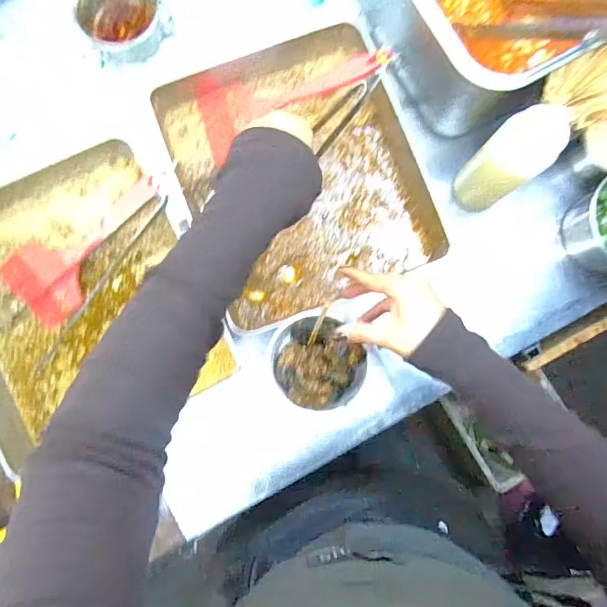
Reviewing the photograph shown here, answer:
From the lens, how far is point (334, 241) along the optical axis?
0.58 metres

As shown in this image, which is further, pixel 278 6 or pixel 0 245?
pixel 278 6

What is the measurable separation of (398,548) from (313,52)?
582mm

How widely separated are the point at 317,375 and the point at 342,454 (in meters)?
0.14

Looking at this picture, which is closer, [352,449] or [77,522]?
[77,522]

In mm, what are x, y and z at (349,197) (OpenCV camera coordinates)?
(61, -141, 580)

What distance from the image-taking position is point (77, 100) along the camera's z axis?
60.4 centimetres

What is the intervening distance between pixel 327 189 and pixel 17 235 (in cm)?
40.0

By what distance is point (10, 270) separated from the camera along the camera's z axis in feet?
1.79

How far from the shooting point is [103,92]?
1.985 feet

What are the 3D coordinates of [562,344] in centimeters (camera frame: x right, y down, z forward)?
(35.6, 5.7, 60.2)

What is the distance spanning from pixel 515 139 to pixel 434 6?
0.16 m

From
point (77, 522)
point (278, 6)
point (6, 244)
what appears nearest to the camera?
point (77, 522)

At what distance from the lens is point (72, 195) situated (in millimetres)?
565

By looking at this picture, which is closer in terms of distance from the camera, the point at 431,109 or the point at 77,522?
the point at 77,522

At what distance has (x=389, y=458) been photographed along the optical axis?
55.1cm

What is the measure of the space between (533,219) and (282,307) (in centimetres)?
44.3

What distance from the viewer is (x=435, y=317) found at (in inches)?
15.43

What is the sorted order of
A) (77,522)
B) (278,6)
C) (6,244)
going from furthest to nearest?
(278,6), (6,244), (77,522)

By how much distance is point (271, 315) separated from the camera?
22.53 inches

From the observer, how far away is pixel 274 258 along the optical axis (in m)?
0.58

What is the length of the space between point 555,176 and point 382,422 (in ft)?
1.42

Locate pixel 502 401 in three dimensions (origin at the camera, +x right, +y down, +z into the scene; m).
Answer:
(0.177, 0.087, 0.388)
